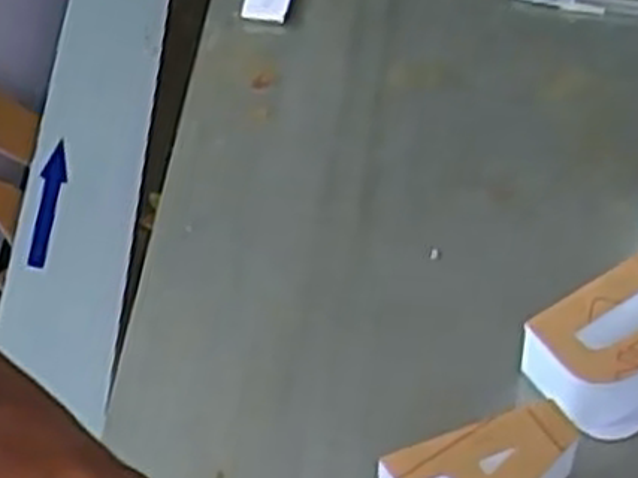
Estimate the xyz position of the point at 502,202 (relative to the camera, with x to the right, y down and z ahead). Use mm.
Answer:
(104, -21, 619)

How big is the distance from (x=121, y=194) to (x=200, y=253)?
1.206m

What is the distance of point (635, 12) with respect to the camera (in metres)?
0.702

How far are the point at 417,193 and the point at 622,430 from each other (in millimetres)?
177

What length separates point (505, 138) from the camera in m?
0.645

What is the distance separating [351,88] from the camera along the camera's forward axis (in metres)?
0.674

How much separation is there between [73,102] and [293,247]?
126.9 cm

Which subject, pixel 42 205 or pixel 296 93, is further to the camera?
pixel 42 205

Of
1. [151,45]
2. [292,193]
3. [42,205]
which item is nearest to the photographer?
[292,193]

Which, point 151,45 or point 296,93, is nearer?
point 296,93

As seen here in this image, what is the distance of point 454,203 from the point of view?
614mm

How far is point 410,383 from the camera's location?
56.1cm

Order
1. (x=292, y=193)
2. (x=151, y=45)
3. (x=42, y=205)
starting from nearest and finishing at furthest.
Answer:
1. (x=292, y=193)
2. (x=42, y=205)
3. (x=151, y=45)

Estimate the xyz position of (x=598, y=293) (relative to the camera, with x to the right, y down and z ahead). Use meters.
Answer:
(0.135, 0.026, 0.523)

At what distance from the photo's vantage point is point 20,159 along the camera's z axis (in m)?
1.570

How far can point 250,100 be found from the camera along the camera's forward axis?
0.676 m

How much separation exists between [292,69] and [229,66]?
42mm

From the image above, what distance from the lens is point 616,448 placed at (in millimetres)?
521

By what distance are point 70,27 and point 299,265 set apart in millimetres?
1291

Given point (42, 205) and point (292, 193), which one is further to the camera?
point (42, 205)

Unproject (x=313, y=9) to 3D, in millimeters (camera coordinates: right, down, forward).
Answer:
(-3, -145, 708)

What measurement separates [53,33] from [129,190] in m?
0.272

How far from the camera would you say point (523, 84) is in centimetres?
67.5
